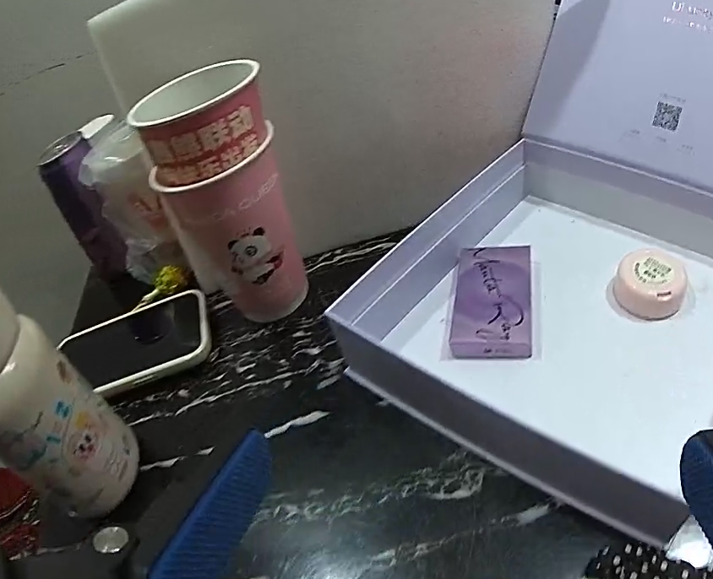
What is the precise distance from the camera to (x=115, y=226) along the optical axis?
0.426 meters

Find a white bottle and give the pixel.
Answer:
(18, 379)

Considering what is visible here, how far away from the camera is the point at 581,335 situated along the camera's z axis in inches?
12.06

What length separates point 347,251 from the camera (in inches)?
16.92

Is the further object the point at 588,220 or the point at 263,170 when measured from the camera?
the point at 588,220

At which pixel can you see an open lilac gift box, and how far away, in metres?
(673, 386), 0.261 metres

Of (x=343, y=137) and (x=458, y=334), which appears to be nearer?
(x=458, y=334)

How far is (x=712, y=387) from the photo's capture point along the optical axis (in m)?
0.252

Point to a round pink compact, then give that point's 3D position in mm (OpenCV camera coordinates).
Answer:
[651,286], at (186, -2, 290)

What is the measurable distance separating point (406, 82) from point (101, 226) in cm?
30.1

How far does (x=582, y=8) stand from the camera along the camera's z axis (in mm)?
340

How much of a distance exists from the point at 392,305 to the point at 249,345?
115mm

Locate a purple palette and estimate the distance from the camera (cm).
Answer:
(495, 303), 32.3 cm

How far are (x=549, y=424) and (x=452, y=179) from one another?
0.714ft

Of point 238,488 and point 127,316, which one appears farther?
point 127,316

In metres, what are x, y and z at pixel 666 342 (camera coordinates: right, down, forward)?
(0.194, 0.035, 0.283)

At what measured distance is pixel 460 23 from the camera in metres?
0.330

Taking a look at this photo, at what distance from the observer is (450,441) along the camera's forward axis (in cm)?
28.5

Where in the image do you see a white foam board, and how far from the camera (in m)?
(339,50), 0.329 m

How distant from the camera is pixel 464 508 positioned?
254 mm

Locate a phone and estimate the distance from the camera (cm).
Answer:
[144,341], 38.5 cm

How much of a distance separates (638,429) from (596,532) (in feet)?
0.218

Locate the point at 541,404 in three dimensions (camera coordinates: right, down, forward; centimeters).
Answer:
(10.6, 6.8, 28.1)
